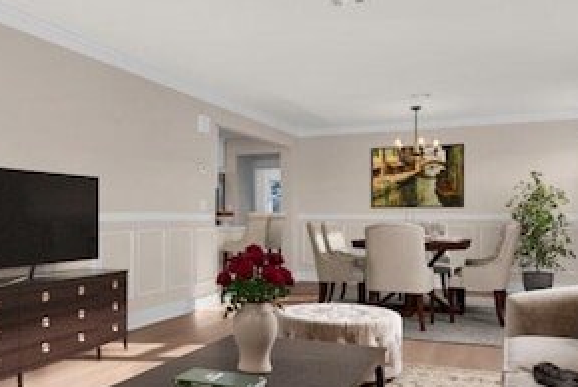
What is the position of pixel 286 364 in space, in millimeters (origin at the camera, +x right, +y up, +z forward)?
(-22, -705, 2526)

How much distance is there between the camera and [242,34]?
4729 millimetres

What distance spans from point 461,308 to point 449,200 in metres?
2.30

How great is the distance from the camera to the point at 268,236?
8.95 metres

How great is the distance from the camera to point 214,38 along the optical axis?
482 centimetres

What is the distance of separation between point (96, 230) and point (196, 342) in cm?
119

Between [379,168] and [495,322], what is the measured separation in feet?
11.1

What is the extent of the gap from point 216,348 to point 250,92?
14.6ft

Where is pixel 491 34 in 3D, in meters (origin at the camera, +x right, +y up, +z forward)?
(1.49, 1.18, 4.92)

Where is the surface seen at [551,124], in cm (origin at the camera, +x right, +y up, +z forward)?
(331, 87, 846)

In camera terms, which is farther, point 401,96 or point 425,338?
point 401,96

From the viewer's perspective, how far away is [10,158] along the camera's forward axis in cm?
402

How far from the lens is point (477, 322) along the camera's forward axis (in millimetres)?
6227

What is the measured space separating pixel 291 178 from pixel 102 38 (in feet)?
16.8

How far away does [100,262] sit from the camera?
4910 mm

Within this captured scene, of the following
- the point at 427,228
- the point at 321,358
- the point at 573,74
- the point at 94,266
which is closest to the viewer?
the point at 321,358

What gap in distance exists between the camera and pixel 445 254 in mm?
7209

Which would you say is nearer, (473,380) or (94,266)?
(473,380)

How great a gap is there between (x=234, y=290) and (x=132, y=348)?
2614mm

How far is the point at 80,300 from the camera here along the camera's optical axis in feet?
13.1

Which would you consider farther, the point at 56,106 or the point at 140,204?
the point at 140,204

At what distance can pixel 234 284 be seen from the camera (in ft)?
7.64

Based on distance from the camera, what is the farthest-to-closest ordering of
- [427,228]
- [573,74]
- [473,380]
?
[427,228] > [573,74] > [473,380]
